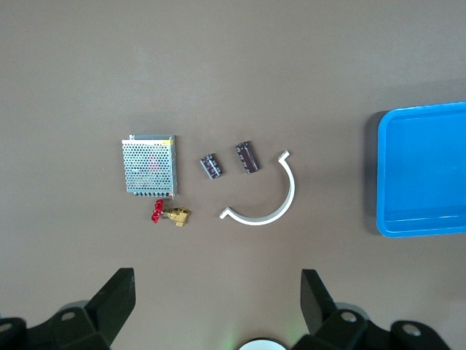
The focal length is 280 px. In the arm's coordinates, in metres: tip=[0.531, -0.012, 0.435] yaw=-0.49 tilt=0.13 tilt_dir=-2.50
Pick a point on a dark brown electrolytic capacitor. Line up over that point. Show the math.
Dark brown electrolytic capacitor: pixel (245, 152)
Where the gripper would land: (242, 165)
Offset right in the image ≈ 0.006 m
Offset up in the image ≈ 0.026 m
Image right, in the arm's axes = (cos(yaw), sin(yaw)) = (cos(-0.49), sin(-0.49)) = (0.882, -0.471)
Image up, in the arm's axes = (-sin(yaw), cos(yaw)) = (0.471, 0.882)
Move = offset right × image right + offset up × image up = 0.006 × (0.882, -0.471) + 0.026 × (0.471, 0.882) = (0.018, 0.020) m
New position = tip + move = (0.531, -0.012) + (0.018, 0.020) = (0.549, 0.008) m
Distance to move = √(0.018² + 0.020²) = 0.027 m
Already lined up (within 0.02 m)? 0.027 ≥ 0.02, so no
